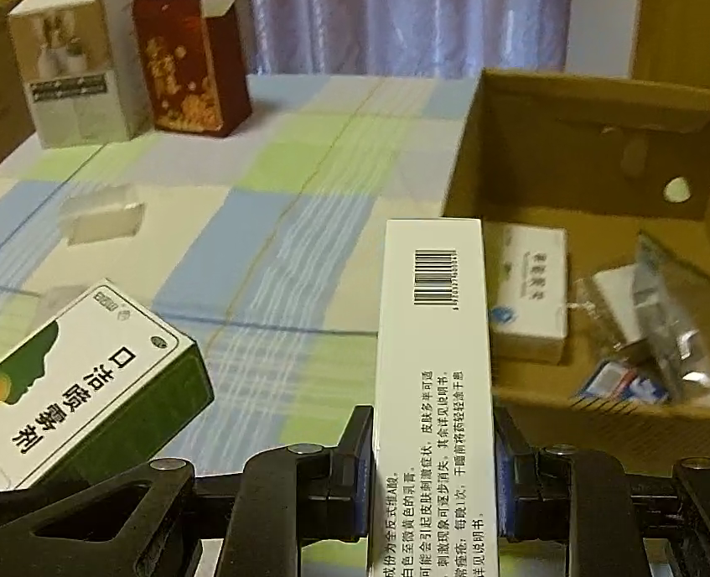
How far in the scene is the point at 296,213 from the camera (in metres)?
0.56

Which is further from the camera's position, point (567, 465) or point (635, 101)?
point (635, 101)

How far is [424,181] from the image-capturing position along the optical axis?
1.906 feet

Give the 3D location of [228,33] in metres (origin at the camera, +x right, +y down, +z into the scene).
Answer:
(-0.143, -0.274, 0.632)

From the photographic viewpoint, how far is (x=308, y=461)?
103 millimetres

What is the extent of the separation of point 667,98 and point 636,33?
0.31m

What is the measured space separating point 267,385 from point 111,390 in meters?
0.23

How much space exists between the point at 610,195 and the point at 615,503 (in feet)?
1.56

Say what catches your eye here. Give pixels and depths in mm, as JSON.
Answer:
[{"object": "cardboard box", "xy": [672, 338], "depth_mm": 316}]

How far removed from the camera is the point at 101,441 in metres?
0.17

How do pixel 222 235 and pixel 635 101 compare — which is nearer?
pixel 635 101

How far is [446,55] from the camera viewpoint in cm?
158.3

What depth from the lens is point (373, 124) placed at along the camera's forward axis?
2.236 ft

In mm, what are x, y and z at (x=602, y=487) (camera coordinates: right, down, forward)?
(35, 29, 82)

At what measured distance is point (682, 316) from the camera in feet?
1.05

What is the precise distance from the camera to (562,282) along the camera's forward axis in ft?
1.38

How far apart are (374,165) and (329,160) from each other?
0.05m

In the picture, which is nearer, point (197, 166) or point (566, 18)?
point (197, 166)
